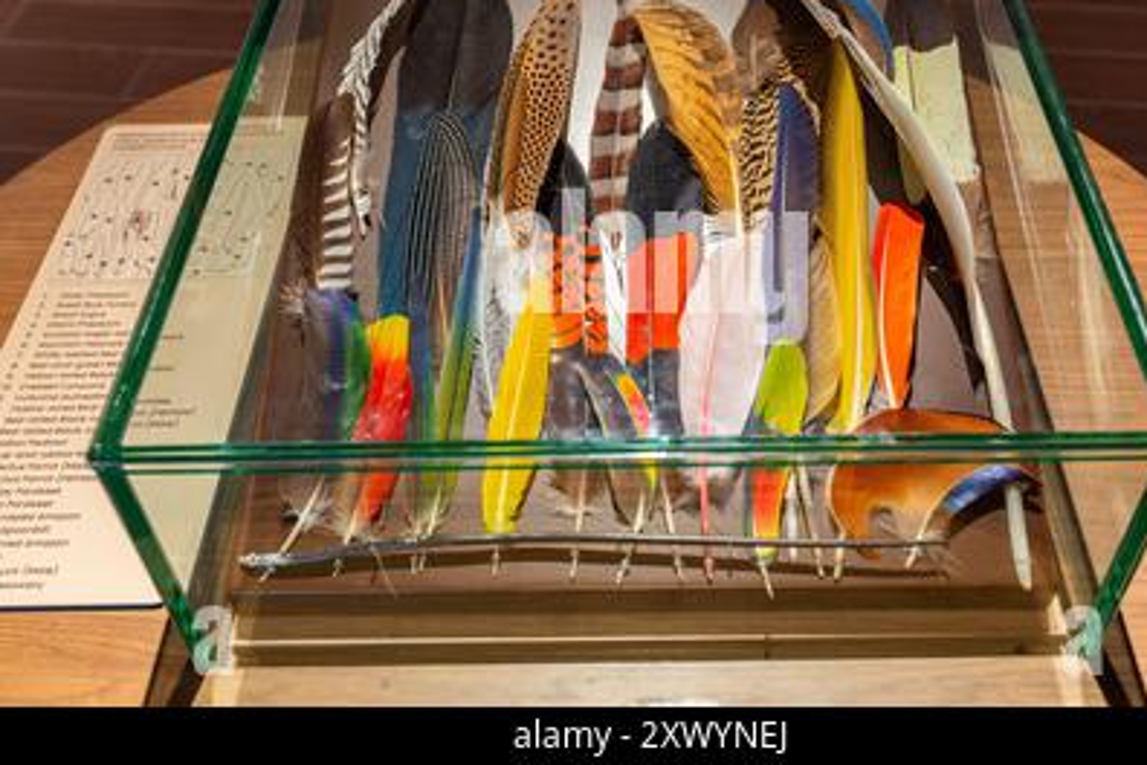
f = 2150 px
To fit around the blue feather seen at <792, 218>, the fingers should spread 0.03 m.
